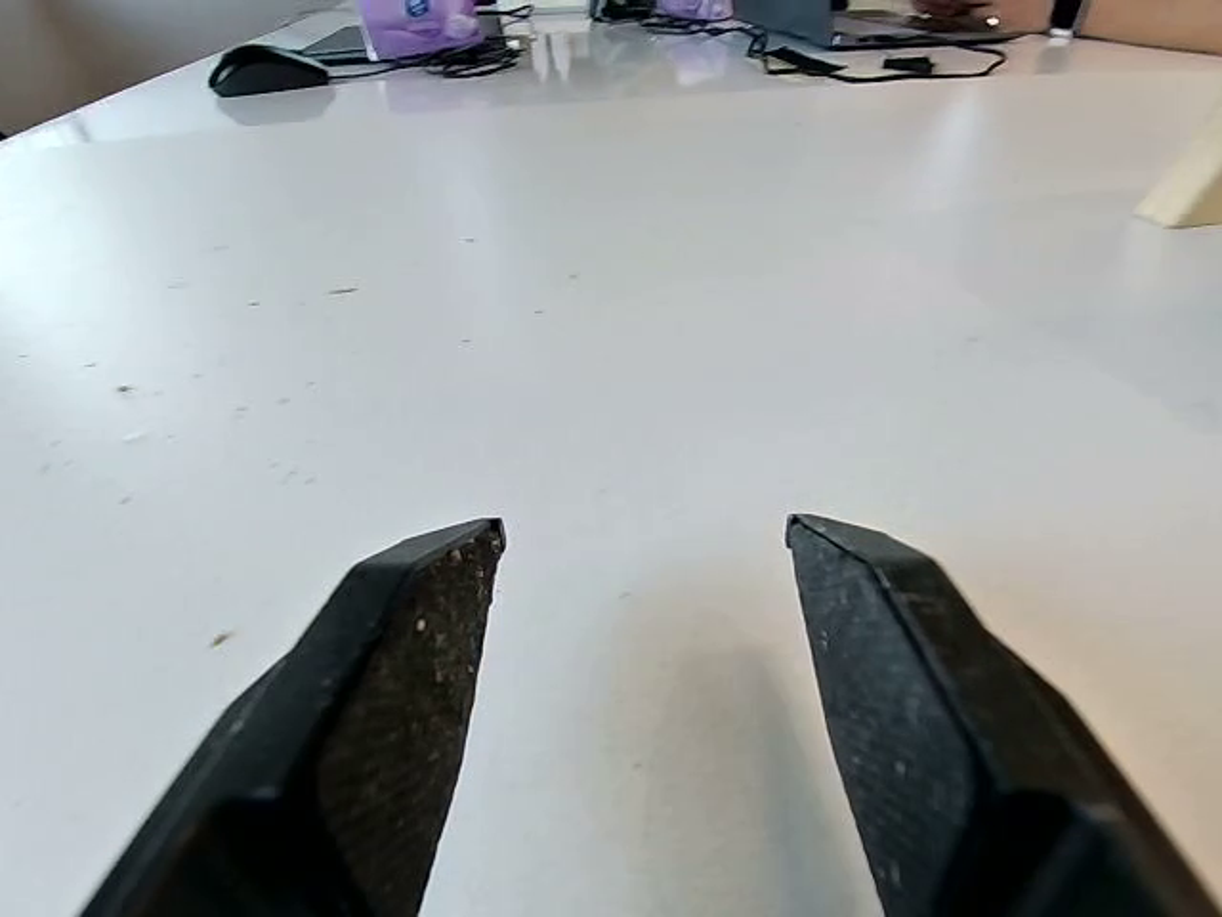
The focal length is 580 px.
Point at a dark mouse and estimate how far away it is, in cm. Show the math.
Pixel: (249, 67)
Edges: (213, 73), (316, 63)
Span in pixels = √((316 − 213)² + (73 − 63)²) = 103 px
Real span ≈ 8.9 cm
Depth = focal length × real span / span in pixels = 580 × 8.9 / 103 = 50.1 cm
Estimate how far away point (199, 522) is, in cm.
14.6
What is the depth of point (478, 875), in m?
0.089
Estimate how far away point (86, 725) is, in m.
0.107
